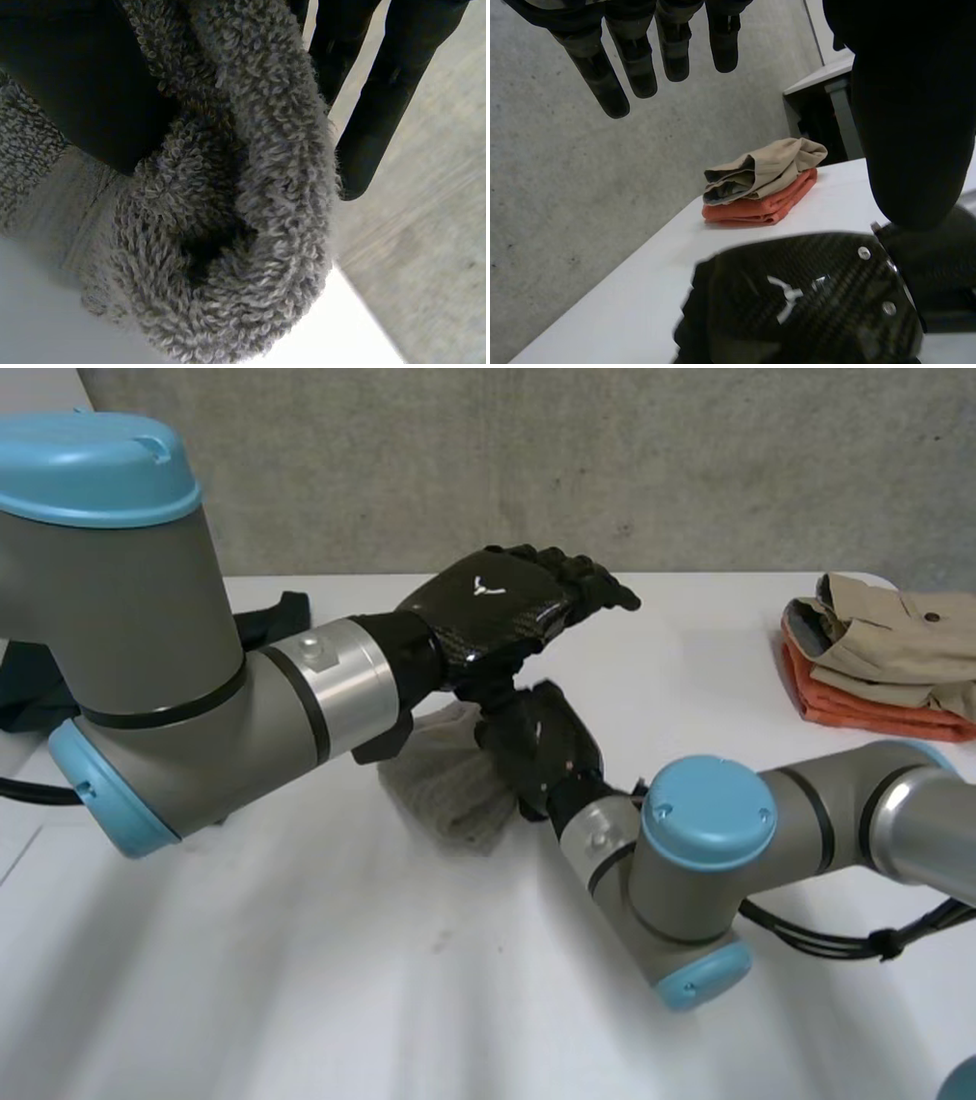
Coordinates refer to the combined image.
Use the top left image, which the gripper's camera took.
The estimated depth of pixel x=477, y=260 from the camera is 51.7 centimeters.
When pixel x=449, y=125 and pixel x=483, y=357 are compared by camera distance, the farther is pixel x=449, y=125.
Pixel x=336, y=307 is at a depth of 42.6 centimeters.
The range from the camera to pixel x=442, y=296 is 52.5 centimeters.
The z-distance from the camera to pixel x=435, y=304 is 52.7 centimeters.
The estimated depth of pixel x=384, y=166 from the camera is 60.7 centimeters.
